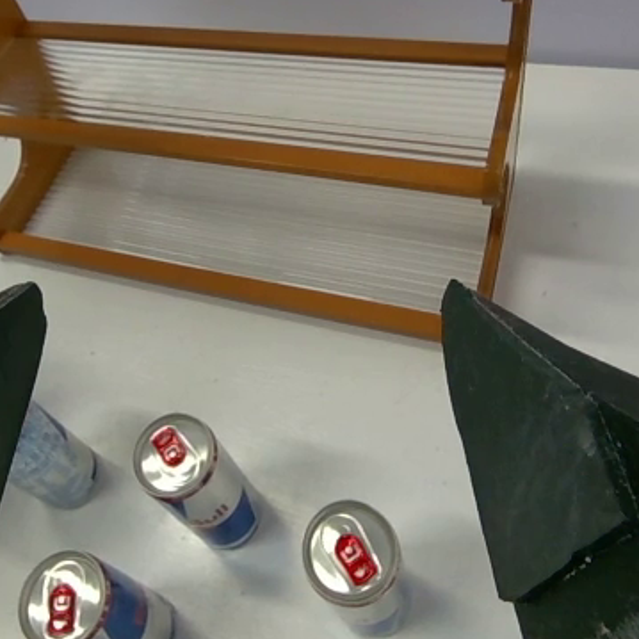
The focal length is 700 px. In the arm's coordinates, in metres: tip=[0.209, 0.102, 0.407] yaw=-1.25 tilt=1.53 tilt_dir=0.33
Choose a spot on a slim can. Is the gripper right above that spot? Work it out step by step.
Slim can: at (349, 552)
Spot straight below the gripper: (375, 568)
Error right in the picture: about -0.013 m
Error up in the picture: about 0.008 m
Picture right, in the arm's axes = (cos(yaw), sin(yaw)) = (cos(-1.25), sin(-1.25)) = (0.315, -0.949)
Picture up, in the arm's axes = (-sin(yaw), cos(yaw)) = (0.949, 0.315)
Move = error right * picture right + error up * picture up = -0.013 * (0.315, -0.949) + 0.008 * (0.949, 0.315) = (0.003, 0.015) m
Target = tip + move = (0.209, 0.102) + (0.003, 0.015) = (0.212, 0.117) m
Length of the move = sqrt(0.003^2 + 0.015^2) = 0.015 m
Lined up (within 0.02 m)? 0.015 < 0.02, so yes
